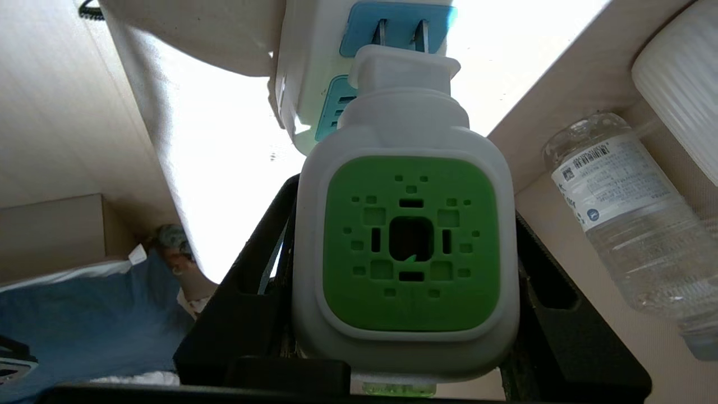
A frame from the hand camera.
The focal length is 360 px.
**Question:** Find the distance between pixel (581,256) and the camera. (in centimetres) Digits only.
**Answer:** 33.8

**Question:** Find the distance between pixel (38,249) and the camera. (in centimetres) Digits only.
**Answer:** 119.6

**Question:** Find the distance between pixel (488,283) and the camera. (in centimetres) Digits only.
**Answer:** 7.5

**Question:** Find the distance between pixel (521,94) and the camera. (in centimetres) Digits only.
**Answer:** 21.9

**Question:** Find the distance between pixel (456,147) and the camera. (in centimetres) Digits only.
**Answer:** 8.2

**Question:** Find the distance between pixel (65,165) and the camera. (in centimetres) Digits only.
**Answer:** 114.6

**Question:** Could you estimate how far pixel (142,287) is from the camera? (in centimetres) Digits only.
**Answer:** 115.6

